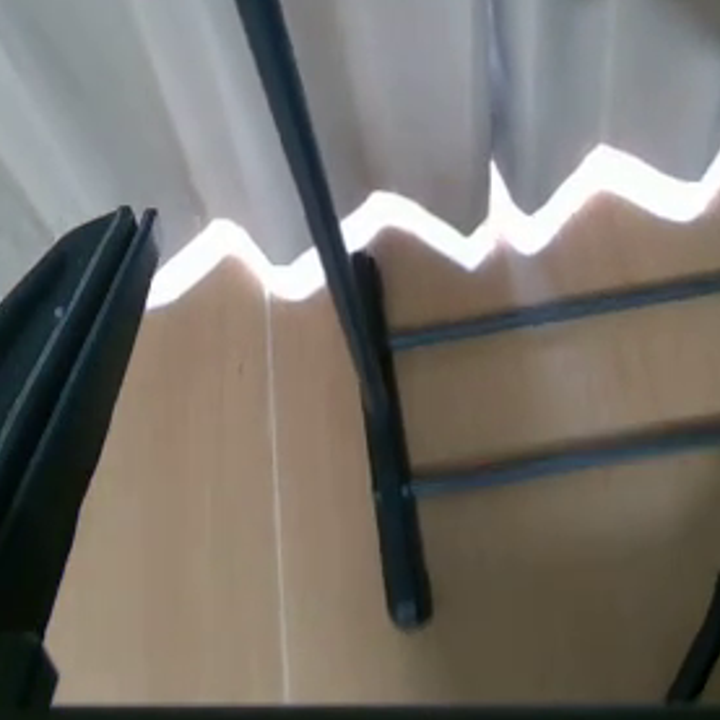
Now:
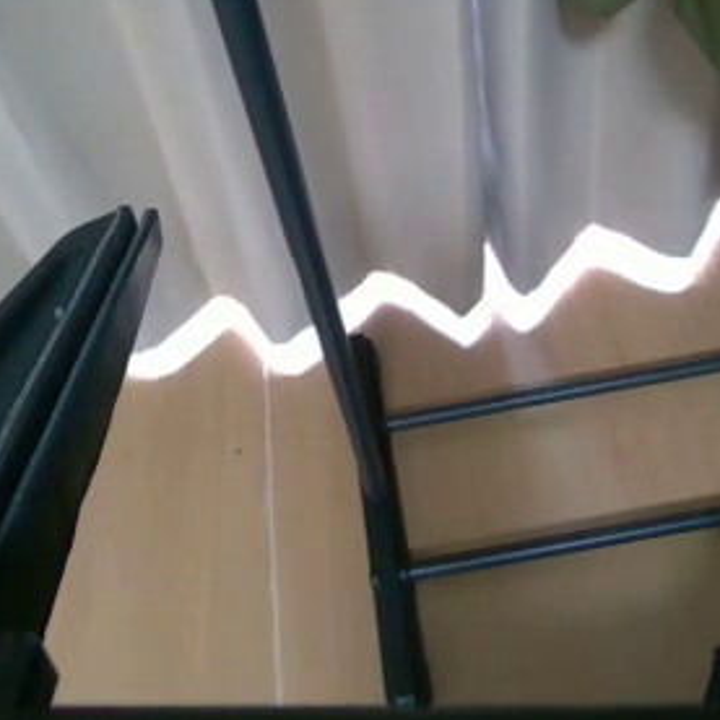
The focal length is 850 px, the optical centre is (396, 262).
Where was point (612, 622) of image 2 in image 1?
[611, 539]
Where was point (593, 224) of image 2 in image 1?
[603, 146]
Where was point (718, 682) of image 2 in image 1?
[719, 608]
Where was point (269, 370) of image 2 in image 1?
[270, 293]
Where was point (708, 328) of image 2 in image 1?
[715, 248]
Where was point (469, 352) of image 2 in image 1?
[473, 271]
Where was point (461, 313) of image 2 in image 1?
[465, 233]
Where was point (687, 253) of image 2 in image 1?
[699, 177]
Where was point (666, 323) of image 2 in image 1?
[674, 243]
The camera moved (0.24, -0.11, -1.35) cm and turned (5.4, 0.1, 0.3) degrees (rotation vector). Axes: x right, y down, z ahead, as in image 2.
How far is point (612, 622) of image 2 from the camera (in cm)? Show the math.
Same point in image 1: (611, 539)
Lens distortion: small
Corrected for the turn = (611, 539) rotated by (-5.4, -0.1, -0.3) degrees = (619, 629)
Disparity in x = 619 - 612 = 7 px, too small to triangulate
Depth ~ 78.6 cm
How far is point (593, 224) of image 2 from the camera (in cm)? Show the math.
Same point in image 1: (603, 146)
Lens distortion: small
Corrected for the turn = (603, 146) rotated by (-5.4, -0.1, -0.3) degrees = (599, 226)
Disparity in x = 599 - 593 = 6 px, too small to triangulate
Depth ~ 98.2 cm
